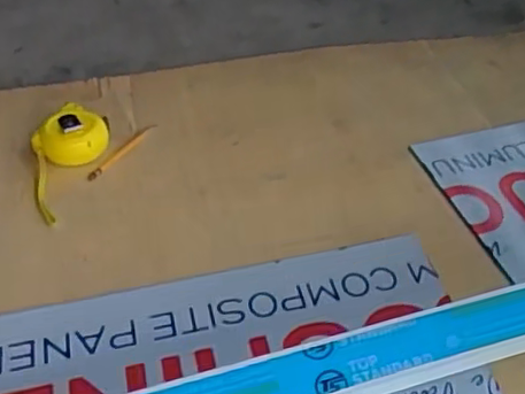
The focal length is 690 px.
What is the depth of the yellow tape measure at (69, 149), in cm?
79.7
